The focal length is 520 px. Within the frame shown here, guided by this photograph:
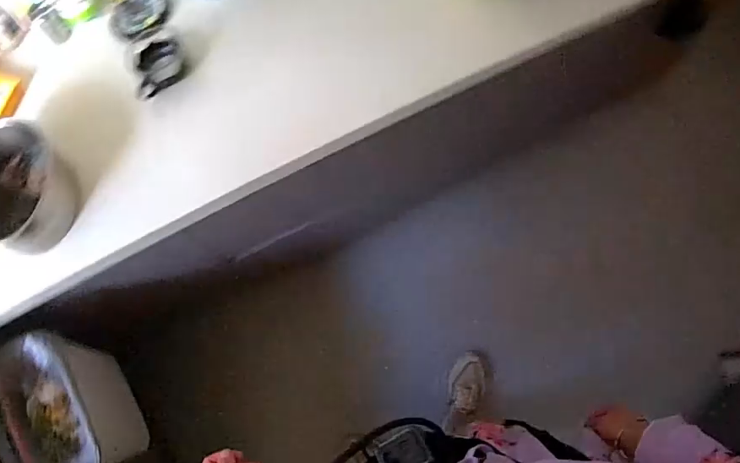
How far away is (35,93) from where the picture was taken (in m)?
0.692

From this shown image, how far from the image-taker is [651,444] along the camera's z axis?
335mm

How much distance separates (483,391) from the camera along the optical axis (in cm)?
136.4

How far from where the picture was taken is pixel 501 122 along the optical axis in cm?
135.2

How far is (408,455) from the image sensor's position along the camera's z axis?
1.580 ft
